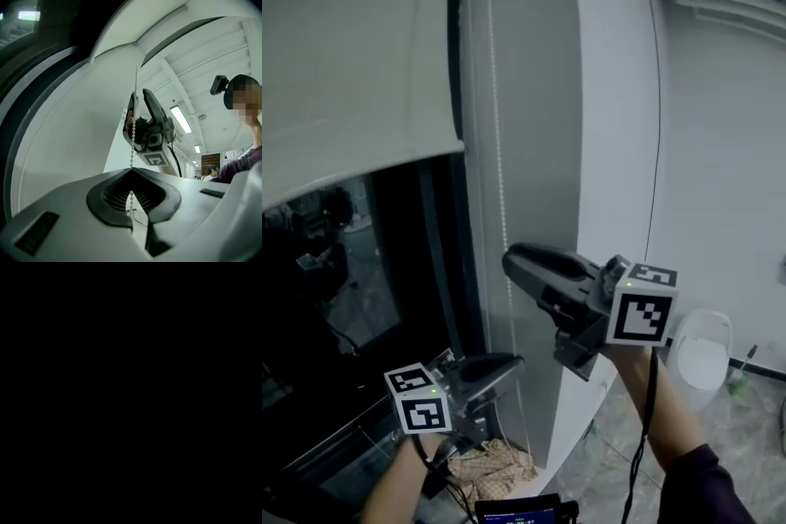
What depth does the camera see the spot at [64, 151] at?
15 centimetres.
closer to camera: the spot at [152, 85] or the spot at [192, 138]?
The spot at [152, 85].
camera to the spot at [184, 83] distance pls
118 centimetres.
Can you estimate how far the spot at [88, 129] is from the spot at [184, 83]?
177 centimetres.
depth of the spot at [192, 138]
253 centimetres.
